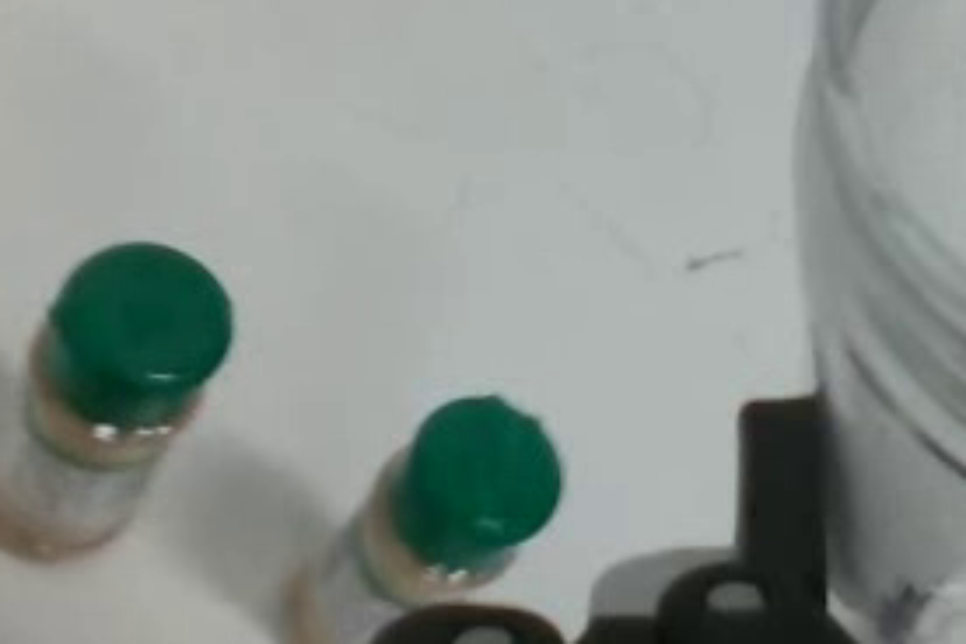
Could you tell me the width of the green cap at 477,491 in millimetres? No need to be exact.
around 39 mm
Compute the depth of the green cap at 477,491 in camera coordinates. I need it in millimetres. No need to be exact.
around 469 mm
